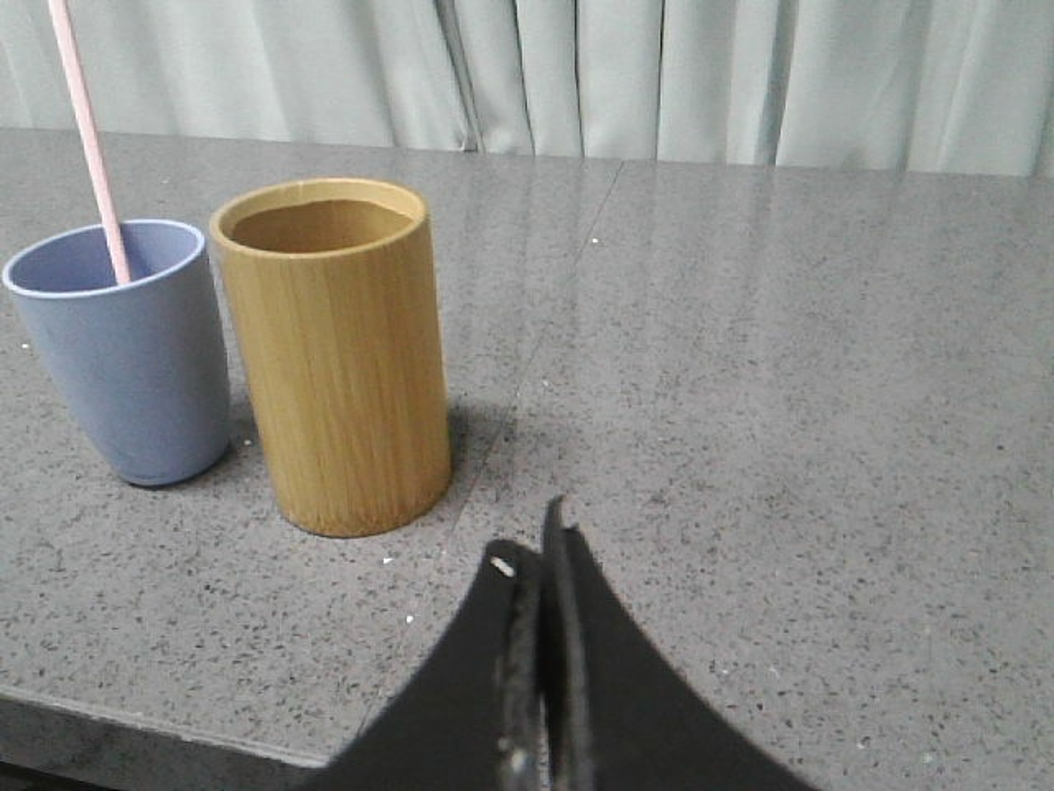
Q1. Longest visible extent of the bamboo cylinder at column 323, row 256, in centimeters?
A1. Physically, the bamboo cylinder at column 323, row 256 is about 15.1 cm in length.

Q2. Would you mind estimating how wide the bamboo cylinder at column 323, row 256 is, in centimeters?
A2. In reality, the bamboo cylinder at column 323, row 256 is 7.7 cm wide.

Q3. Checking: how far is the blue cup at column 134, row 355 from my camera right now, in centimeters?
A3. The scene depth at the blue cup at column 134, row 355 is 33.2 cm.

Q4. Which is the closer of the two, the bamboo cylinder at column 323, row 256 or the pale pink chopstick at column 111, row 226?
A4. Looking at the bamboo cylinder at column 323, row 256 and the pale pink chopstick at column 111, row 226, the camera sits closer to the bamboo cylinder.

